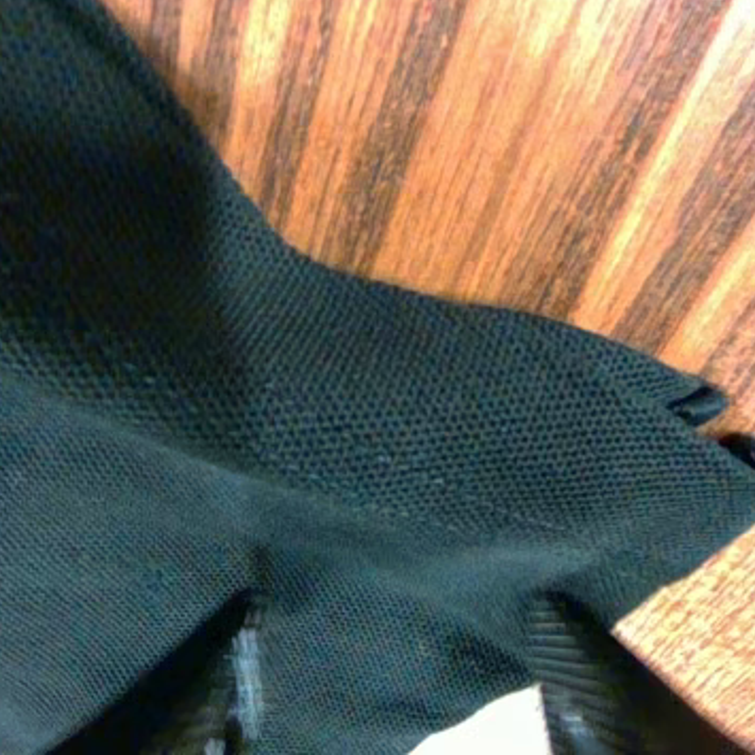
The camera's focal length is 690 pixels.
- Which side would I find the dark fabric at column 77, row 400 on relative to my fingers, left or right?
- Pretty sure it's left.
